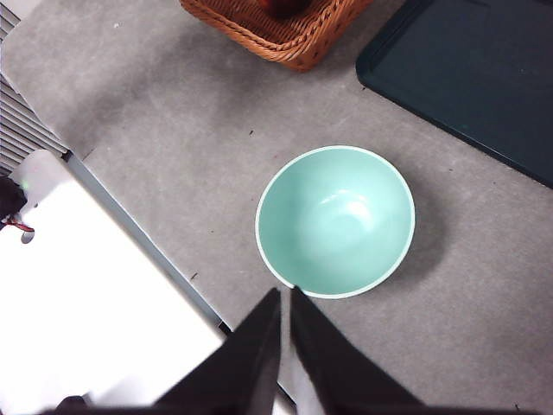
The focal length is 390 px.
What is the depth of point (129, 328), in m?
0.373
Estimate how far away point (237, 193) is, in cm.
39.1
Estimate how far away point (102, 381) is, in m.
0.361
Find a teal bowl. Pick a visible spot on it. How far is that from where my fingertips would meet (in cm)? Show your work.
Where the fingertips would meet: pixel (286, 299), depth: about 12.3 cm
Teal bowl: pixel (334, 216), depth: about 35.0 cm
Ahead = object depth - fingertip depth = 35.0 - 12.3 = 22.7 cm
Right of the fingertips: about 4.5 cm
Down from the fingertips: about -2.0 cm
Straight-line distance = sqrt(ahead^2 + right^2 + down^2) = sqrt(22.7^2 + 4.5^2 + (-2.0)^2) = 23.2 cm
